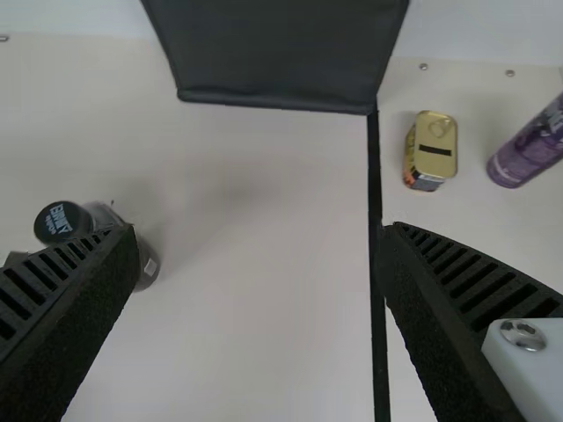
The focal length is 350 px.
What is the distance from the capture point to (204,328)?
400 mm

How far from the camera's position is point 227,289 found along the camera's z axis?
41.7 cm

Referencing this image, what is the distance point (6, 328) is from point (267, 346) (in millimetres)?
352

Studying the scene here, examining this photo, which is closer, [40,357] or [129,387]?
[40,357]

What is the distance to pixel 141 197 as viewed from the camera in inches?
18.20

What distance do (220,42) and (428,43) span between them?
13.37 inches

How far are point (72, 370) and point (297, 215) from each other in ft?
1.269

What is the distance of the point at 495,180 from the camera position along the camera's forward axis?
1.564 ft

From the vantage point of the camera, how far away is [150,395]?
1.221ft

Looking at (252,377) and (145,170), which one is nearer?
(252,377)

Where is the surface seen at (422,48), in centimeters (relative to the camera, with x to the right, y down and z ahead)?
(22.8, -26.3, 55.6)

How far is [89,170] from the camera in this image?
47.7cm

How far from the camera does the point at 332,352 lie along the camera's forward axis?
39.3 cm

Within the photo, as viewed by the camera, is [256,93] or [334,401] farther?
[256,93]

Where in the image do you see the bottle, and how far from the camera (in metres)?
(148,267), 0.398 metres

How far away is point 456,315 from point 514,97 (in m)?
0.608

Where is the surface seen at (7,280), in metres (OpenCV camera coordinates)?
(-0.064, 0.016, 0.080)

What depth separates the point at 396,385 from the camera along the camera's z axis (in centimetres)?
38.0
